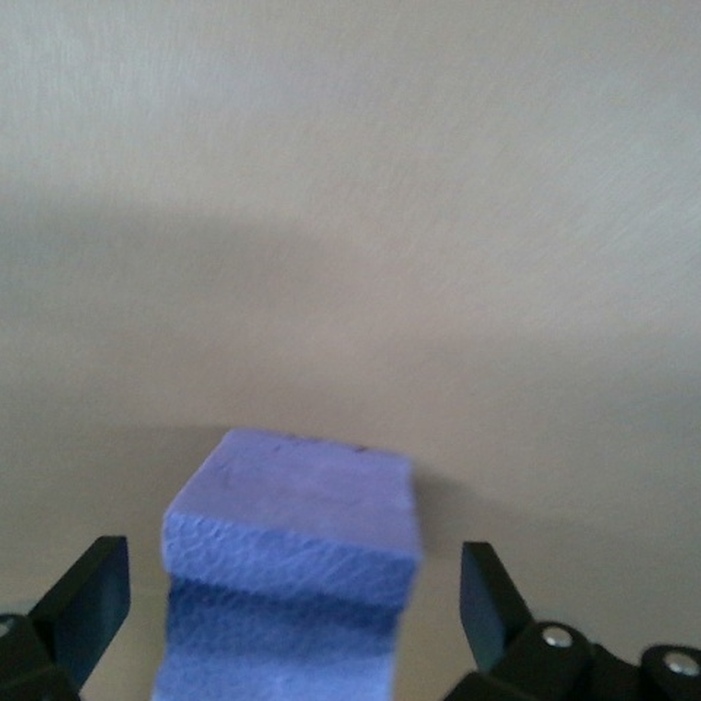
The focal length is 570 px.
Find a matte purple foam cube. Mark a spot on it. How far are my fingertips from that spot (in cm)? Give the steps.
Where the fingertips would meet: pixel (296, 570), depth ≈ 16.4 cm
Matte purple foam cube: pixel (292, 544), depth ≈ 13.0 cm
Ahead = object depth − fingertip depth = 13.0 − 16.4 = -3.4 cm
Right of the fingertips ≈ 0.1 cm
Down from the fingertips ≈ -1.9 cm
Straight-line distance = √(ahead² + right² + down²) = √((-3.4)² + 0.1² + (-1.9)²) = 3.9 cm
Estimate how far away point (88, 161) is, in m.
0.171
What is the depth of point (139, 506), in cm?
19.6
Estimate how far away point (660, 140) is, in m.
0.155
